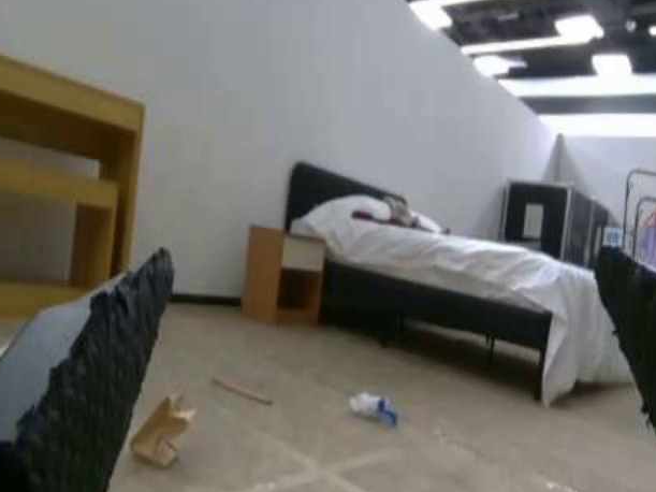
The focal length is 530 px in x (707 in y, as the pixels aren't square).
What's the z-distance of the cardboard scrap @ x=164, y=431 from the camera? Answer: Around 1.13 metres.
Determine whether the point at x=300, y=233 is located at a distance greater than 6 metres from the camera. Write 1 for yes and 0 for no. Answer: 0
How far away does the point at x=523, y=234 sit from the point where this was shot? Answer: Looks like 5.65 metres.
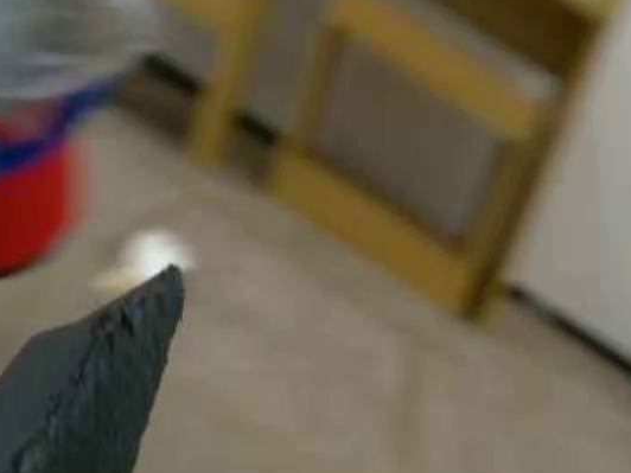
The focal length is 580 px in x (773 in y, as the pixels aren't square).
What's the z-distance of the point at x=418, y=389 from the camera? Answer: Around 1.07 metres.
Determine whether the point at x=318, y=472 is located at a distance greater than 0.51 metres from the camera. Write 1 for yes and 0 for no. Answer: 1
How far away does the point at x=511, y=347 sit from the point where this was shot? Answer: Looks like 1.53 metres.
